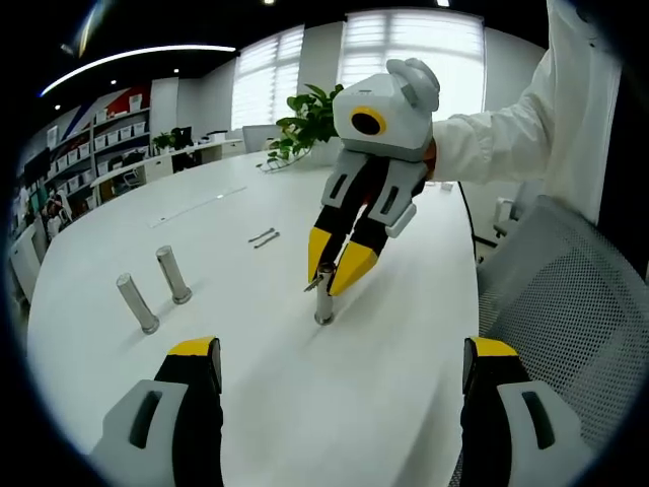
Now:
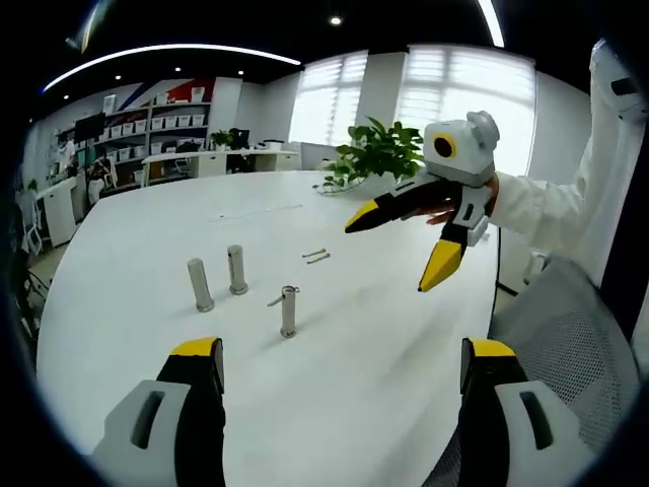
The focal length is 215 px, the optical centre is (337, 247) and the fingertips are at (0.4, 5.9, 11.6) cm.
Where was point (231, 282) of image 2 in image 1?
[172, 291]
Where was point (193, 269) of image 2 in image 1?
[124, 289]
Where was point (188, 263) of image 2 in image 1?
[117, 283]
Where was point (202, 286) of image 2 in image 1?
[139, 305]
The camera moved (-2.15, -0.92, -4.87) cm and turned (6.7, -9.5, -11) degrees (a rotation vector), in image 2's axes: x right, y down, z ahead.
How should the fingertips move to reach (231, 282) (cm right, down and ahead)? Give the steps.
Match in image 1: (172, 291)
Lens distortion: too large to triangulate
Estimated depth ≈ 25.8 cm
Right of the camera ≈ -14.1 cm
Down from the camera ≈ 4.7 cm
Offset = (right, down, depth) - fingertips = (-14.1, 4.7, 25.8) - (0.4, 5.9, 11.6) = (-14.5, -1.2, 14.2) cm
Between the fingers? no
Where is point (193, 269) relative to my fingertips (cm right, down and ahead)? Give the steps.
Match in image 1: (124, 289)
Lens distortion: too large to triangulate
Estimated depth ≈ 19.5 cm
Right of the camera ≈ -15.8 cm
Down from the camera ≈ 2.4 cm
Offset = (right, down, depth) - fingertips = (-15.8, 2.4, 19.5) - (0.4, 5.9, 11.6) = (-16.2, -3.5, 7.9) cm
Between the fingers? no
